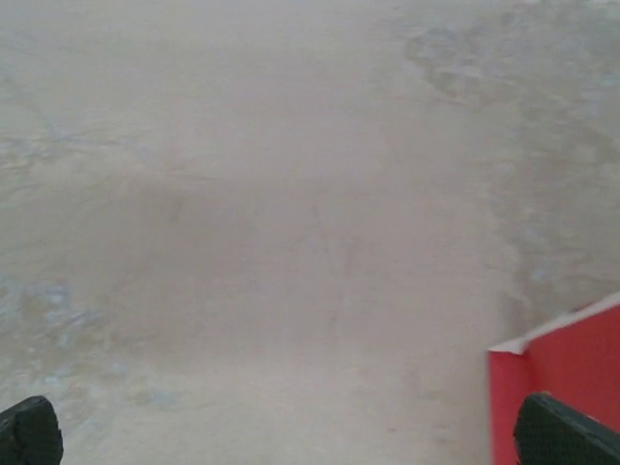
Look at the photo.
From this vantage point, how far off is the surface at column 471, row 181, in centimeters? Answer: The depth is 33.7cm.
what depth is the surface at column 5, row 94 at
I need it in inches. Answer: About 11.7in.
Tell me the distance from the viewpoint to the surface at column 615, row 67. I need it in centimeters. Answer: The surface at column 615, row 67 sits about 42.6cm away.
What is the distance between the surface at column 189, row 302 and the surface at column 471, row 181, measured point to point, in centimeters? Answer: Close to 20.6cm.
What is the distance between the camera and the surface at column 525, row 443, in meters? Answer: That's 0.086m.
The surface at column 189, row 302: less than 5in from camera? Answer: No.
